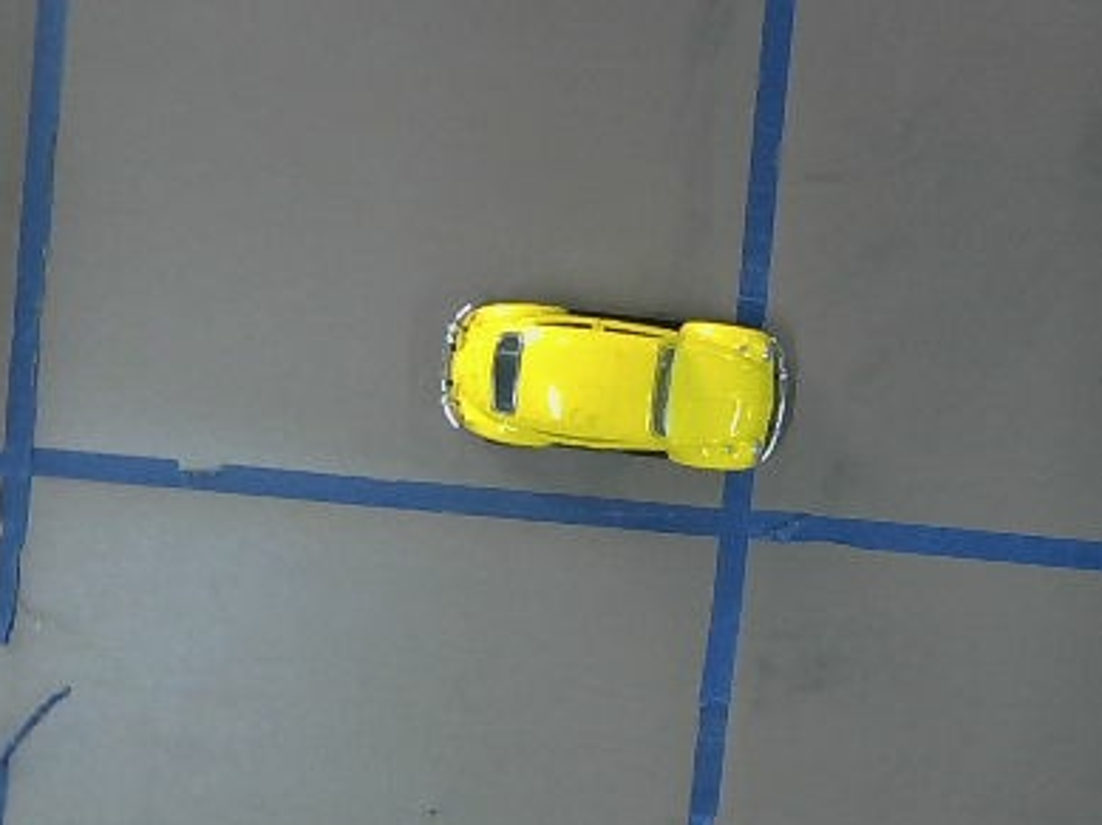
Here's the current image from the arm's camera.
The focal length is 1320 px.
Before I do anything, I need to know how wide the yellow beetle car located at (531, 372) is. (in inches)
Best guess: 1.6 inches.

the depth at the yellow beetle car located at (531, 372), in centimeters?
Its depth is about 40.9 centimeters.

